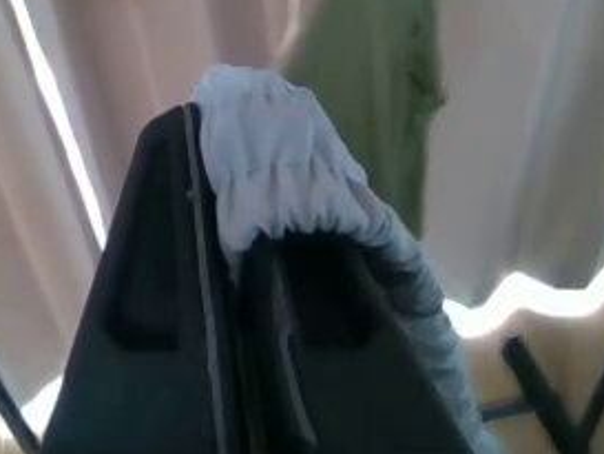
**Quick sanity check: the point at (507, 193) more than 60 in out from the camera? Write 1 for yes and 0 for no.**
0

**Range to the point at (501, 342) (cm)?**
Approx. 132 cm.

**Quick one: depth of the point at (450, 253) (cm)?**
Approx. 112 cm.

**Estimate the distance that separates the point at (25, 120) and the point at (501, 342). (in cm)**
Approx. 91 cm.

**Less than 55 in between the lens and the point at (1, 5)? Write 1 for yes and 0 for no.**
1

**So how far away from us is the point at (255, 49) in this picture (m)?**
Approx. 0.78 m.

